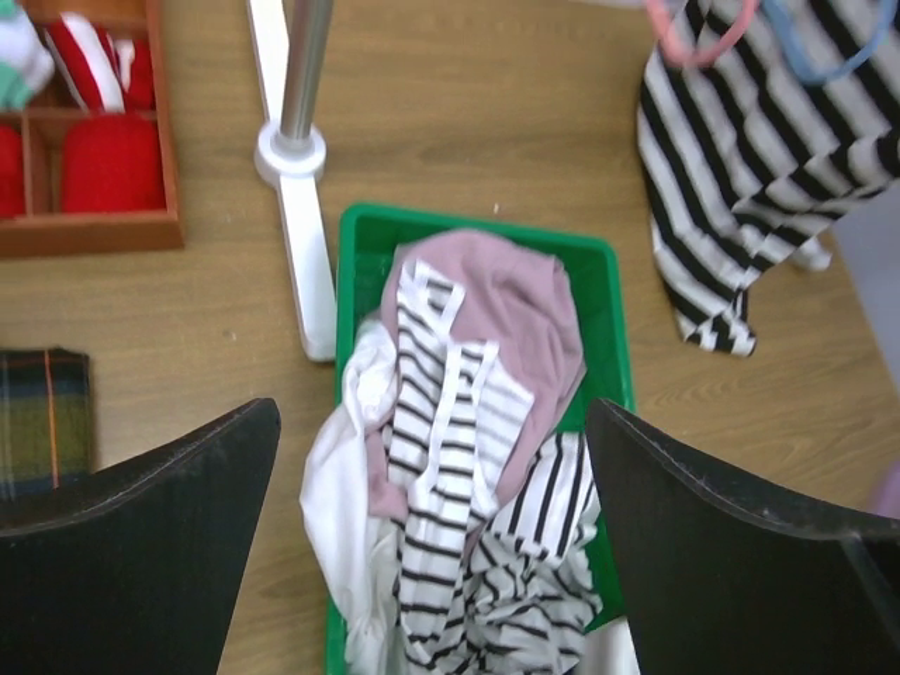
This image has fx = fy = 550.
[request] With the gripper held still, toward which side of the image should the green bin at <373, 231> be moved to come in line with it?
[reply] right
[request] Across the image, toward the green bin at <373, 231>, which way does the pink garment at <516, 305> need to go? Left or right?
[reply] left
[request] If the camera-carrying gripper advances 600mm, do the fingertips stop short of the point even with the green bin at <373, 231>? Write 1 for yes and 0 for no.
[reply] 0
[request] Would the fingertips overshoot the level of the pink garment at <516, 305> were the gripper moved 100mm forward along its axis? Write 1 for yes and 0 for no.
[reply] 0
